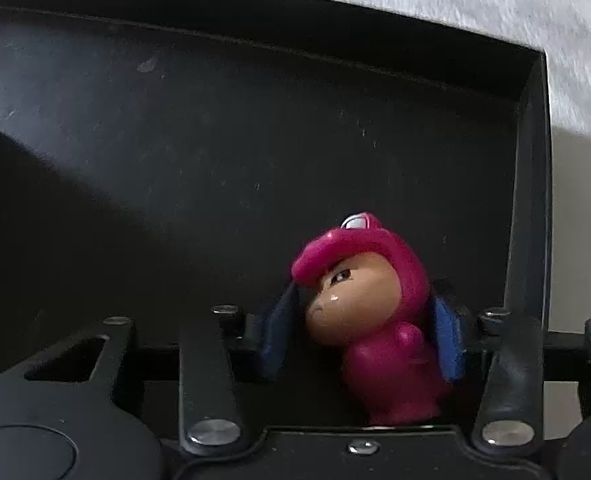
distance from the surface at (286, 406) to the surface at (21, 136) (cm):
16.1
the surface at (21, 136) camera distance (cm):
19.4
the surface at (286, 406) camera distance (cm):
13.3
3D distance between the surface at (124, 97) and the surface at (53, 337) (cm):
11.1
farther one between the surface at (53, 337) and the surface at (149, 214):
surface at (149, 214)
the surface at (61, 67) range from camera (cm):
21.9
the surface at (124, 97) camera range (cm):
20.5
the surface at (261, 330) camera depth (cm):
10.2
